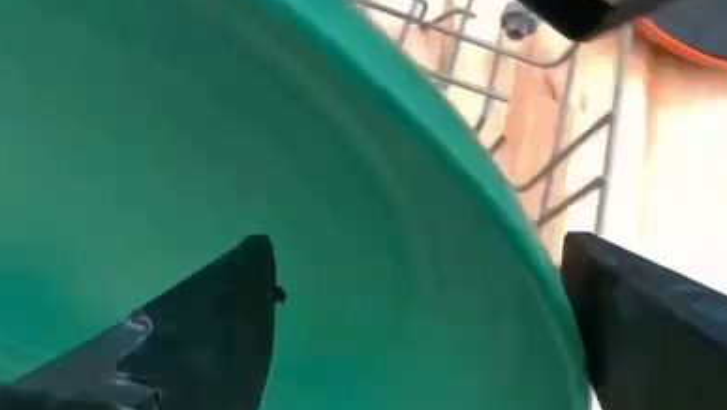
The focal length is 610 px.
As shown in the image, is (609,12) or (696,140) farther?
(696,140)

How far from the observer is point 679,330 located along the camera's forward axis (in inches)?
2.86

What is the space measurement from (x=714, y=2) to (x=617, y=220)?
0.687 feet

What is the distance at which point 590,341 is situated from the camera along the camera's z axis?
93 mm

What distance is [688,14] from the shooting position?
17.97 inches

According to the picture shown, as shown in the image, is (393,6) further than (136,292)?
Yes

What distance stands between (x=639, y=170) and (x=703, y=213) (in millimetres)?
54

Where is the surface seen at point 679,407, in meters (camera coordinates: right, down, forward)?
(0.037, 0.023, 0.073)

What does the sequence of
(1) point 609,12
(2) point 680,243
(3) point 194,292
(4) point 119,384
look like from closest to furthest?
1. (4) point 119,384
2. (3) point 194,292
3. (1) point 609,12
4. (2) point 680,243

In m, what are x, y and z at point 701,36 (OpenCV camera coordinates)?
(0.256, -0.128, 0.451)

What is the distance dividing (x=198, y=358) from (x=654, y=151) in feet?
1.418

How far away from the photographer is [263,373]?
0.099 meters

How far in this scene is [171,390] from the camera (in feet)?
0.206

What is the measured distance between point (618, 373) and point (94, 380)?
0.218 feet

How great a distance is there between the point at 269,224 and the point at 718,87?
45.7cm

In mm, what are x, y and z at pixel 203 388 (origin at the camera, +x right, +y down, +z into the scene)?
(-18, 21, 72)

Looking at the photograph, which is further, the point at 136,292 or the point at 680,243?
the point at 680,243

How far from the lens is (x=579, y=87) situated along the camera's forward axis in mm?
435

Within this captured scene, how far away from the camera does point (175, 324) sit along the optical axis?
2.79 inches

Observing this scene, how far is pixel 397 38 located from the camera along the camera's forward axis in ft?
1.340

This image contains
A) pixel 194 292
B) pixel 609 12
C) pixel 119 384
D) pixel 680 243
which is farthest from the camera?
pixel 680 243

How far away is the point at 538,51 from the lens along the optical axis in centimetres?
43.7

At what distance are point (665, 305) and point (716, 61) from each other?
0.449m
